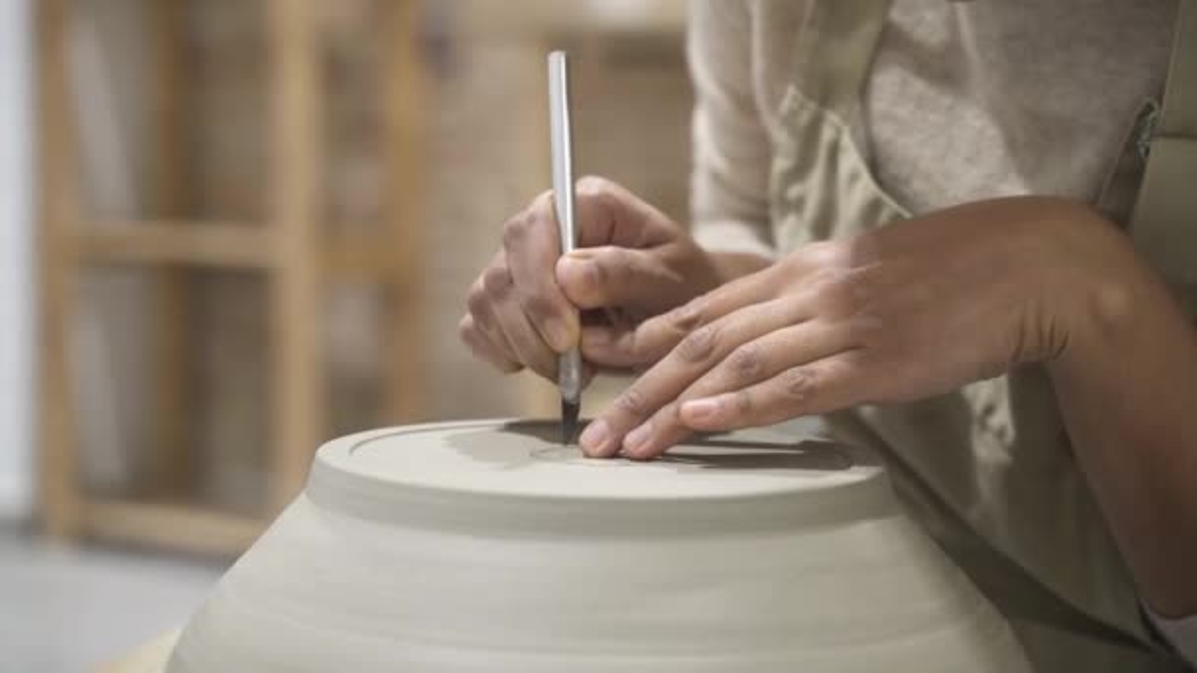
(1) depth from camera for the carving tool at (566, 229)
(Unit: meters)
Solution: Close to 0.762 meters.
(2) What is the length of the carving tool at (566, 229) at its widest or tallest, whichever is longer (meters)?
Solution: I'd guess 0.135 meters.
